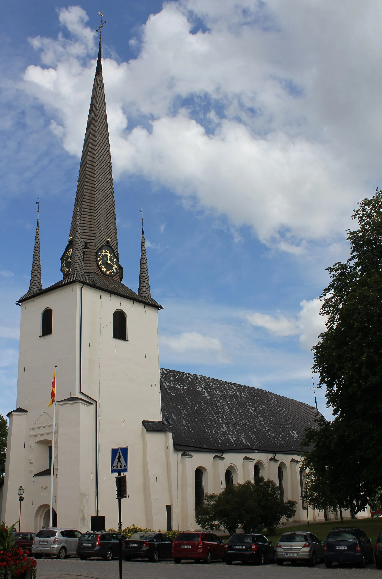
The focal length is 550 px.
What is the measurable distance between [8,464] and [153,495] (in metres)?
8.58

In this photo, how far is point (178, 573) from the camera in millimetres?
16859

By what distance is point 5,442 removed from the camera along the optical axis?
49812 millimetres

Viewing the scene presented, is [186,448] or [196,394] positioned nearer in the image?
[186,448]

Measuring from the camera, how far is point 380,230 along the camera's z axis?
2530cm

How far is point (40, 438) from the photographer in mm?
31359

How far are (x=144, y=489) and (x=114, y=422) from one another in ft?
14.7

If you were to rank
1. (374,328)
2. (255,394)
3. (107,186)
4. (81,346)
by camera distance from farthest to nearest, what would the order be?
(255,394) > (107,186) > (81,346) > (374,328)

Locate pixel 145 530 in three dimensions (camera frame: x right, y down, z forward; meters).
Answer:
(-2.51, 13.12, 29.84)

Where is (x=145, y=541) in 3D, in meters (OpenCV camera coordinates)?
(-1.88, 10.42, 22.58)

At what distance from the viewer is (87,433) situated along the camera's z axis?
1180 inches

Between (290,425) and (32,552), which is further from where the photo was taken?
(290,425)

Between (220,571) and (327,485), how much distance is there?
932 centimetres

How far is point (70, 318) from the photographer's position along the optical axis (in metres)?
32.3

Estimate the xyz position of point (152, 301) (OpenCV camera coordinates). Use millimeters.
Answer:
(-2661, 851, 37812)

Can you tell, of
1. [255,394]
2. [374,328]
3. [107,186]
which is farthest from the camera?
[255,394]

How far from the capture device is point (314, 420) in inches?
1042

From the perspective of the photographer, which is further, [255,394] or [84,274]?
[255,394]

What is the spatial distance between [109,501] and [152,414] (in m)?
6.53

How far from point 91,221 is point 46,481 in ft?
54.8

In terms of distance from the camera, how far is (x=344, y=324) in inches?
976

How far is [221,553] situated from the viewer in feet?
74.8

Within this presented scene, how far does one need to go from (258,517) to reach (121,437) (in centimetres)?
894
